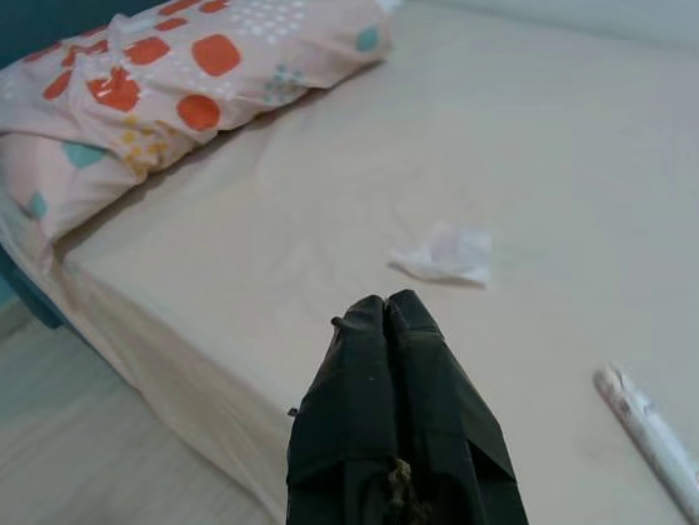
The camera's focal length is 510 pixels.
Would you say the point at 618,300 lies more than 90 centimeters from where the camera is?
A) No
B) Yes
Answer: A)
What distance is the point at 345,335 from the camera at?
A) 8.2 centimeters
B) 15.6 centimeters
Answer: A)
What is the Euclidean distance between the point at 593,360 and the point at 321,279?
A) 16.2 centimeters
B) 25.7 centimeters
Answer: B)
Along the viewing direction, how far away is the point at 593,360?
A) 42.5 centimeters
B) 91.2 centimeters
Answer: A)
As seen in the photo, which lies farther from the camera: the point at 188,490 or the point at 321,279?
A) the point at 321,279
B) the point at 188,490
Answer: B)
